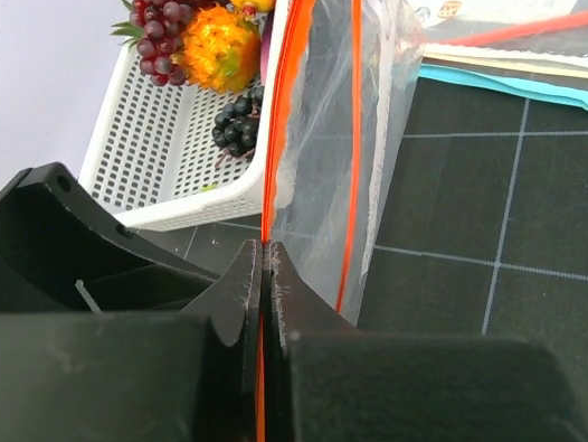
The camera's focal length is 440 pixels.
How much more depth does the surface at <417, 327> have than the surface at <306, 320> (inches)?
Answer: About 9.7 in.
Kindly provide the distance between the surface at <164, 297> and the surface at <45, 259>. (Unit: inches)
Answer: About 2.0 in.
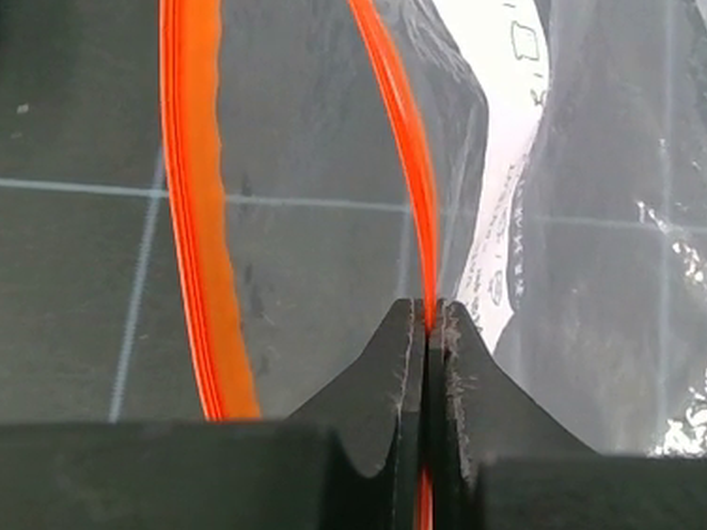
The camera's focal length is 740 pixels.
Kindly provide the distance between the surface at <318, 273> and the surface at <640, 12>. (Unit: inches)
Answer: About 6.9 in.
